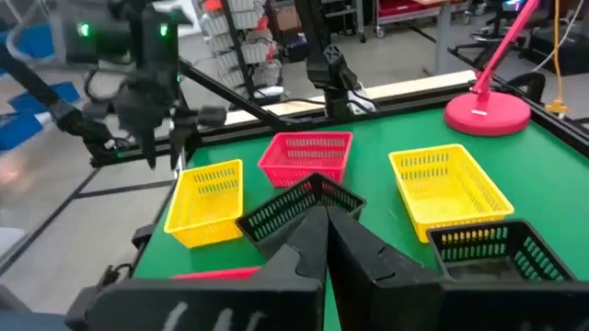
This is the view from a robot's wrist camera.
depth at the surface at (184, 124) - 16.1 inches
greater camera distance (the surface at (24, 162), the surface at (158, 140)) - the surface at (24, 162)
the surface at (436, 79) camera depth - 29.3 inches
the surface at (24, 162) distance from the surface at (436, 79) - 154.8 inches
